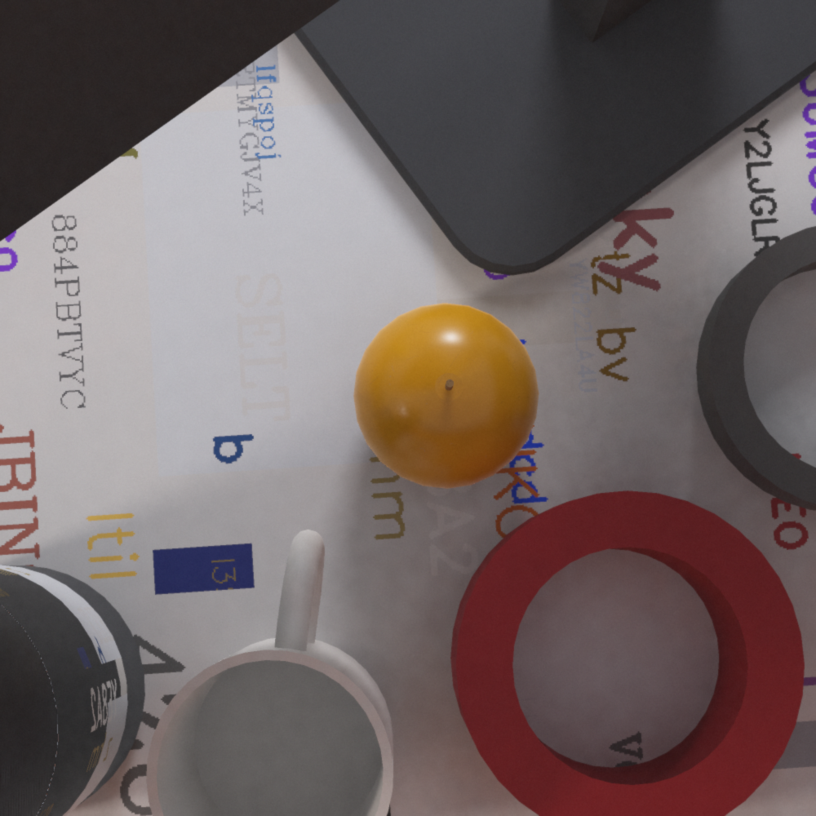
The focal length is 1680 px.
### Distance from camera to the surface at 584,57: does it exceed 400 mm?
Yes.

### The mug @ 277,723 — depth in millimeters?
The estimated depth of the mug @ 277,723 from the camera is 584 mm.

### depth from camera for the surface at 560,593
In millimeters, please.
Judging by eye, the surface at 560,593 is 593 mm from the camera.

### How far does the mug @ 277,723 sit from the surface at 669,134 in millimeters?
In the real scene, the surface at 669,134 and the mug @ 277,723 are separated by 249 mm, point to point.

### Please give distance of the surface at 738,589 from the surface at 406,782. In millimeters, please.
Measured in 3D, the distance from the surface at 738,589 to the surface at 406,782 is 136 mm.

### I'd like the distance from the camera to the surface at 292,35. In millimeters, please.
The image puts the surface at 292,35 at a depth of 611 mm.

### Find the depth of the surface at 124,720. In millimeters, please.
The distance between the camera and the surface at 124,720 comes out to 546 mm.

